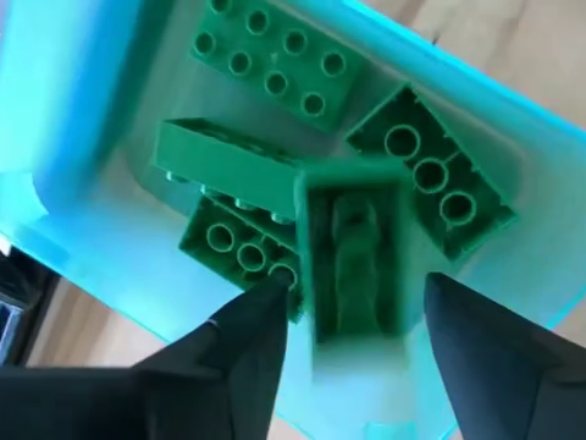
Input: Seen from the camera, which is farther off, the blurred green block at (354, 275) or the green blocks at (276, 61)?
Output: The green blocks
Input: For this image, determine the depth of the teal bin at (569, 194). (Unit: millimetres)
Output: 148 mm
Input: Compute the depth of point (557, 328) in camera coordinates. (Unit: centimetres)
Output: 16.3 cm
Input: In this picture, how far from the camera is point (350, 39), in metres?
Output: 0.151 m
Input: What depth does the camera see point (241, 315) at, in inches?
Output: 3.0 in
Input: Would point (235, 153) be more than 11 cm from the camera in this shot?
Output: Yes
